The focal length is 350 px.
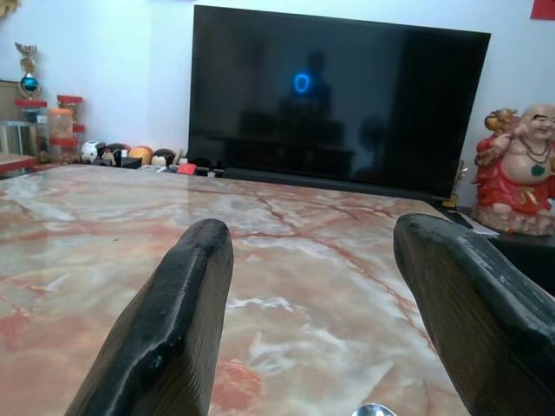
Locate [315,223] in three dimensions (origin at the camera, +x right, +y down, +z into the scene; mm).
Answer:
(66, 32, 594)

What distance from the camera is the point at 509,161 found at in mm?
1236

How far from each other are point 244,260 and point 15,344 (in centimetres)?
23.0

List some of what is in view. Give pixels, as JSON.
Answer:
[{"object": "TV", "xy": [338, 96]}]

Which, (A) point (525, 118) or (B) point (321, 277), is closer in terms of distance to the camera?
(B) point (321, 277)

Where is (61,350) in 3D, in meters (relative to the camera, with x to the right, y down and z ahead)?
(-0.156, 0.106, 0.255)

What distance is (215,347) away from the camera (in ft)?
0.254

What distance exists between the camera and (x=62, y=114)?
1418 mm

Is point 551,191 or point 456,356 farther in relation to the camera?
point 551,191

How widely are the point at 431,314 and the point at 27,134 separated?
5.243 ft

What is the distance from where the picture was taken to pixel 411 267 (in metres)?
0.093

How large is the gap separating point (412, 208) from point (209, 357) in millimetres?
749

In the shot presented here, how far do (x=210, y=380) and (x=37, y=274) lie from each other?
36.1 centimetres

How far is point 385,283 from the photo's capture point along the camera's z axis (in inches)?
15.71

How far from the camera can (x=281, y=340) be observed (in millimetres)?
289

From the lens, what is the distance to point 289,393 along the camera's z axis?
23.6cm

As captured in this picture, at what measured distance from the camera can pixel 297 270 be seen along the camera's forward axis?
413 mm

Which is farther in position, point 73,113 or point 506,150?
point 73,113
